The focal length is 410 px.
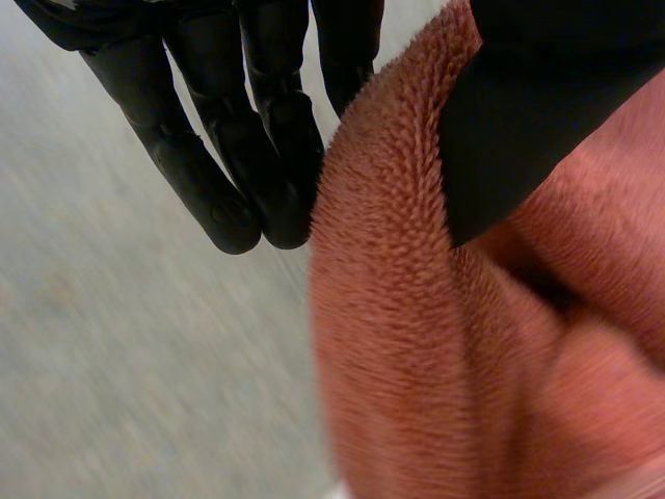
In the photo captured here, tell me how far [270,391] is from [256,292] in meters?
0.129

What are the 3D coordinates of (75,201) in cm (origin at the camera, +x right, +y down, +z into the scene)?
(-30.0, -6.0, 47.1)

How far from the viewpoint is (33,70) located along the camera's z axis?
46.8cm

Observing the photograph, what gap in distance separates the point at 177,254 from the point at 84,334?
135 mm

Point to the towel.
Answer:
(436, 312)

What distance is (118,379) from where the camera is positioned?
46.9 centimetres

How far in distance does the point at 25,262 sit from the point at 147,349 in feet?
0.535

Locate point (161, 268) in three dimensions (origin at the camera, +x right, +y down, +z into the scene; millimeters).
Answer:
(-210, 19, 496)

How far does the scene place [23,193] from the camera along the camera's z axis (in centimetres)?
45.4

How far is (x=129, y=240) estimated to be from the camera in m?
0.487

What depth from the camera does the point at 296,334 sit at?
21.54 inches

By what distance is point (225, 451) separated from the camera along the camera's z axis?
1.643 feet

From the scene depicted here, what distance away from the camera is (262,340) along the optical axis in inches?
20.86

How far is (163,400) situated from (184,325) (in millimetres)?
90

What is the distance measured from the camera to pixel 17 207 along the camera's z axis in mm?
451
